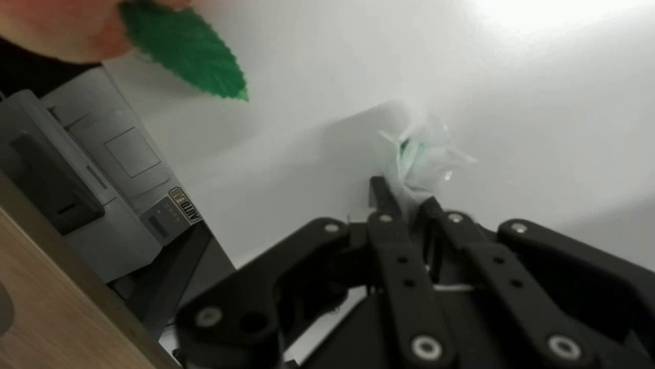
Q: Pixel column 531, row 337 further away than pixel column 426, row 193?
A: no
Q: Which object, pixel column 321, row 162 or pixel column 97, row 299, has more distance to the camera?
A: Looks like pixel column 97, row 299.
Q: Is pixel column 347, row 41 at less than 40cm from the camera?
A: yes
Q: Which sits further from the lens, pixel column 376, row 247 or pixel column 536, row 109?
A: Farther: pixel column 536, row 109
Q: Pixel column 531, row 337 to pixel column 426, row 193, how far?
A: Roughly 8.4cm in a straight line.
